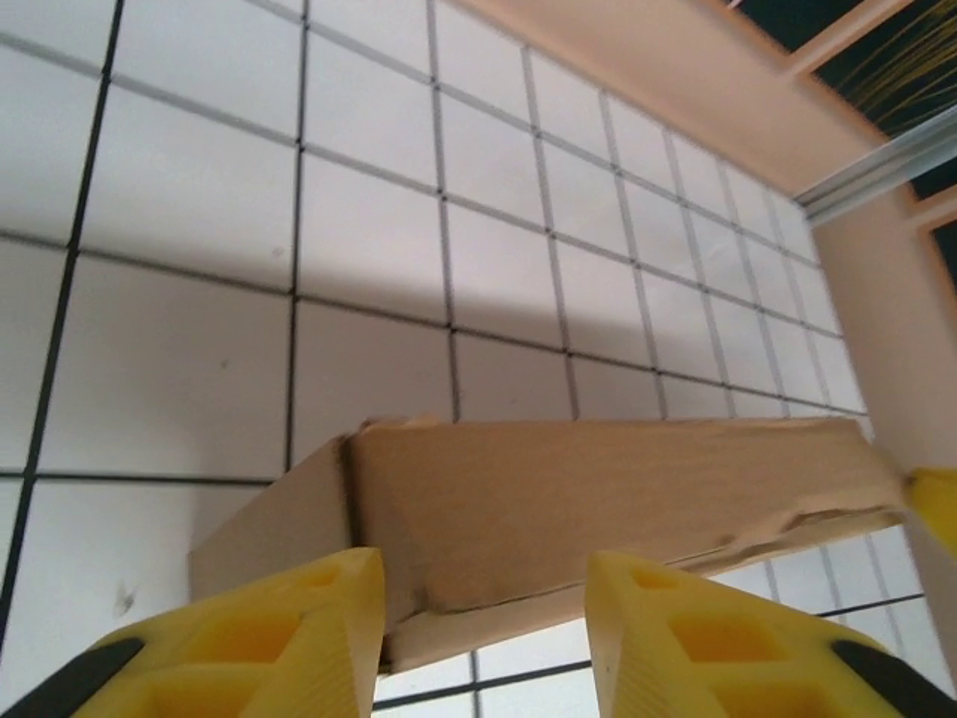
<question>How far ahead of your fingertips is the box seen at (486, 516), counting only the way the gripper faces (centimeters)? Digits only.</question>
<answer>3.7</answer>
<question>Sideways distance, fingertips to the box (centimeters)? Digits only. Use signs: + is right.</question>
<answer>0.1</answer>
